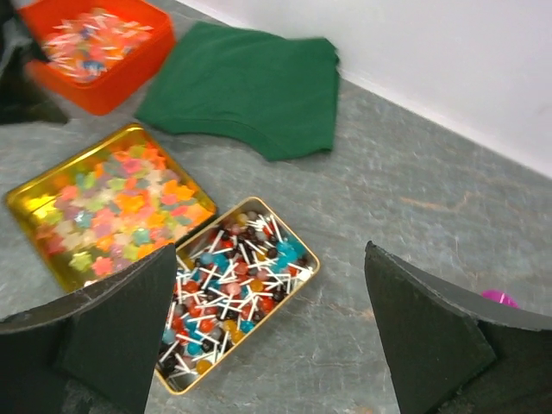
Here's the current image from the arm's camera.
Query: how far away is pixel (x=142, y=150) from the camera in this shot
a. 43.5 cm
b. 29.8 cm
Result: a
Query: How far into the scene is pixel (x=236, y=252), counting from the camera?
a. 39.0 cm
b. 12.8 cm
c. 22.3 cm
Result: a
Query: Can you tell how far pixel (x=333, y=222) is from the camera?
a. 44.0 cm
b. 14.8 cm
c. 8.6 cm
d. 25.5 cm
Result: a
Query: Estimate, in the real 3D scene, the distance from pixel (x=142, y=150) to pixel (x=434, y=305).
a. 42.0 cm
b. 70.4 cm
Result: a
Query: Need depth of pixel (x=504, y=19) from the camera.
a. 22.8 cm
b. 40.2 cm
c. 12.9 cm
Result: b
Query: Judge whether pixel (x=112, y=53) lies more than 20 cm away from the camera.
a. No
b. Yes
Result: b
